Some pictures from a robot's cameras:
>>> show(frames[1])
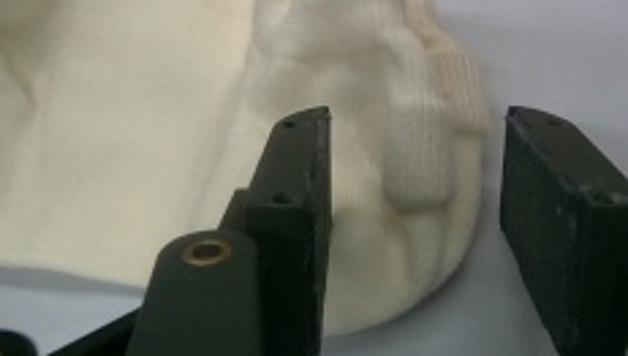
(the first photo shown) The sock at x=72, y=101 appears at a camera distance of 6.0 inches.
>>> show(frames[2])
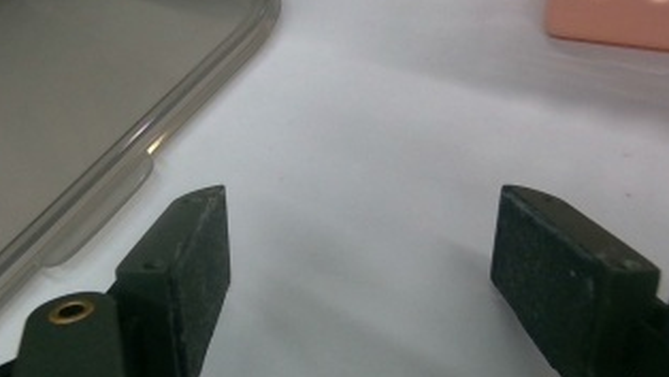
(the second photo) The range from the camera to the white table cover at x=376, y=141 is 5.5 inches.
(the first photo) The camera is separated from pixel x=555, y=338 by 3.0 inches.
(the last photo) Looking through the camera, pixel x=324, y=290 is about 4.5 inches away.
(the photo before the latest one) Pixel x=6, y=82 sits 6.1 inches from the camera.
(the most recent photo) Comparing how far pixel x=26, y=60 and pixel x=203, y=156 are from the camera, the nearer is pixel x=203, y=156.
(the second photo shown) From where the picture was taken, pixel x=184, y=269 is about 2.7 inches away.
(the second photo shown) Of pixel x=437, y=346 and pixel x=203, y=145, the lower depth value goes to pixel x=437, y=346.
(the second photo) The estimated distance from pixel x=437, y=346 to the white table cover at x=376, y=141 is 2.5 inches.
